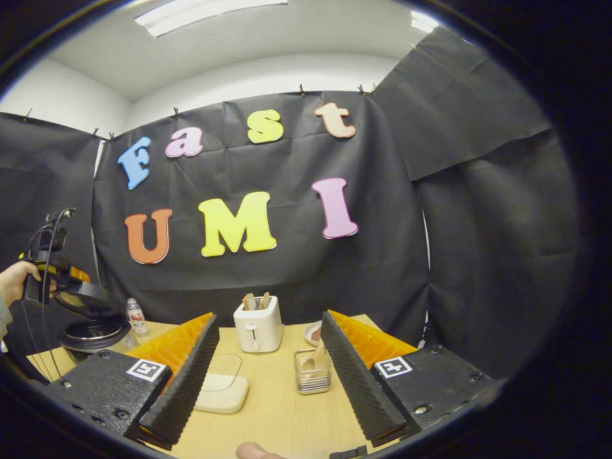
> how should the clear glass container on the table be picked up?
gently, by its sides, keeping it level
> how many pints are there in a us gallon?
there are 8 pints in a us gallon.
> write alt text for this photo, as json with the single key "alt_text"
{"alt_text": "fisheye view of a wooden table with kitchen items between two black and orange gripper jaws, in front of a black cloth hung with colourful letters"}
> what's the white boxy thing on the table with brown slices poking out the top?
it's a white toaster with what looks like bread in its slots.
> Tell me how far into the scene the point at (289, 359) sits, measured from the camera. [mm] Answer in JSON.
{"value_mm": 506}
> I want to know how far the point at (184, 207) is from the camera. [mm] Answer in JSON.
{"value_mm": 918}
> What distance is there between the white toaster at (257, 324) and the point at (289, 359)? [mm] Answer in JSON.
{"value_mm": 159}
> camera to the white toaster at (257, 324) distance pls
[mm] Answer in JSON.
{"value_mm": 552}
